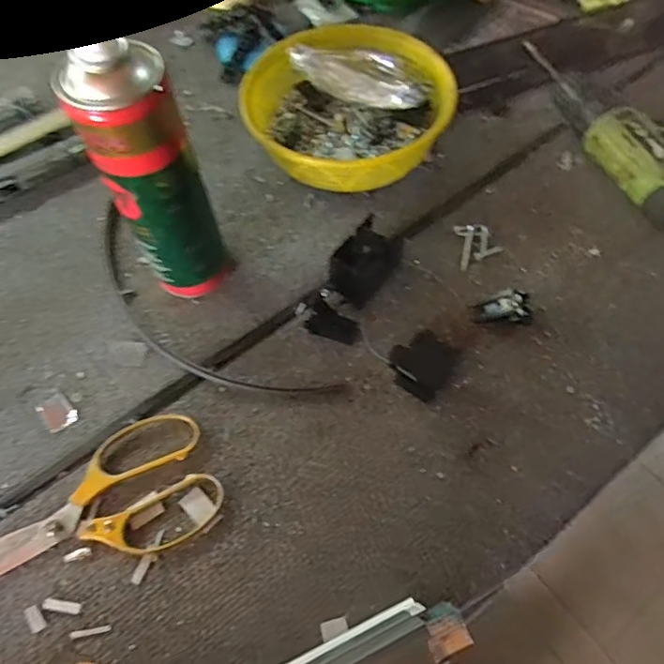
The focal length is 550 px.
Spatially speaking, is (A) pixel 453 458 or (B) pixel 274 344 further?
(B) pixel 274 344

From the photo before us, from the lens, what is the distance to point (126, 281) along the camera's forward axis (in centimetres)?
49.2

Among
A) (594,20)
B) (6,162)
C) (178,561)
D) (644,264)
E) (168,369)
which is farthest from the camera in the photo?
(594,20)

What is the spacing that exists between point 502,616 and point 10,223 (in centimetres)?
116.0

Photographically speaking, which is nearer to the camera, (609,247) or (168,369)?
(168,369)

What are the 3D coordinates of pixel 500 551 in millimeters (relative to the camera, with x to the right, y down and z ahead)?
(116, 152, 381)

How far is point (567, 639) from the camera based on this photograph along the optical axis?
3.832 ft

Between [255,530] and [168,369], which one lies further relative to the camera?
[168,369]

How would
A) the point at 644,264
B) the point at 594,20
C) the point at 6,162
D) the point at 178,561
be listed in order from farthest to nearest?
1. the point at 594,20
2. the point at 6,162
3. the point at 644,264
4. the point at 178,561

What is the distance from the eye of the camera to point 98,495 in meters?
0.40

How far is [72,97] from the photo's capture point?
32.0cm

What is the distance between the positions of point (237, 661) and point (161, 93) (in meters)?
0.36

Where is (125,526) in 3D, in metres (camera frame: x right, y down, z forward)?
(-0.144, 0.136, 0.385)

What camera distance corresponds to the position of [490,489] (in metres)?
0.40

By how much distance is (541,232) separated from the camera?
507 millimetres

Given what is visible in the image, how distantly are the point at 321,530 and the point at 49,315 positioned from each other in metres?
0.30

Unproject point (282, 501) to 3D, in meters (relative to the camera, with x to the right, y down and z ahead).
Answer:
(-0.036, 0.122, 0.398)

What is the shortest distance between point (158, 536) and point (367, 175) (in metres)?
0.34

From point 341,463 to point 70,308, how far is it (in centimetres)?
27.2

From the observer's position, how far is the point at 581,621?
1190mm

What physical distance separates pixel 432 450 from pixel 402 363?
2.72 inches

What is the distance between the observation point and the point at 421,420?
42.5cm

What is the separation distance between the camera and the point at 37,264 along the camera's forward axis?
1.658 ft
